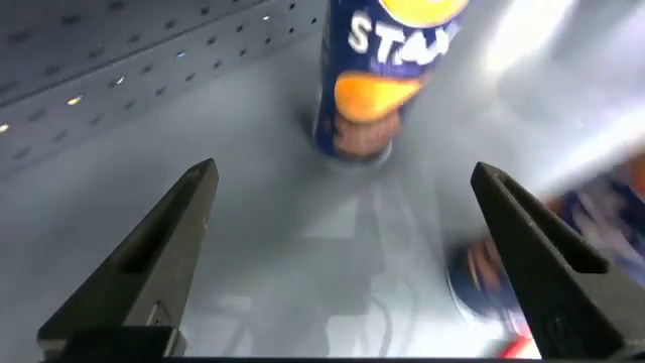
Q1. Please tell me the depth of the point at [333, 59] as seen from the camera.
A1. About 17.1 cm.

Q2. Is the distance from the camera to the point at [354, 30] greater than the distance to the point at [32, 167]? True or false?
A2. False.

Q3. How far off is the point at [332, 343] from whoever took this picture?
A3. About 20.0 cm.

